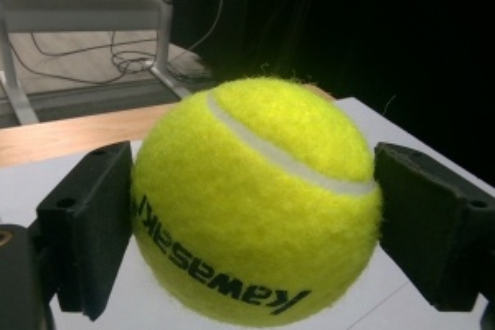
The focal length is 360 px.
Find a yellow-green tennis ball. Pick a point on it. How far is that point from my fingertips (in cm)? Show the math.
Where the fingertips would meet: pixel (245, 182), depth ~ 10.8 cm
Yellow-green tennis ball: pixel (256, 200), depth ~ 8.1 cm
Ahead = object depth - fingertip depth = 8.1 - 10.8 = -2.7 cm
Right of the fingertips ~ 0.1 cm
Down from the fingertips ~ 0.5 cm
Distance = sqrt(ahead**2 + right**2 + down**2) = sqrt((-2.7)**2 + 0.1**2 + 0.5**2) = 2.7 cm
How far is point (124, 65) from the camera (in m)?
2.139
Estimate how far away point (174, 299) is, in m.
0.282
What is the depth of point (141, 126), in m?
0.494
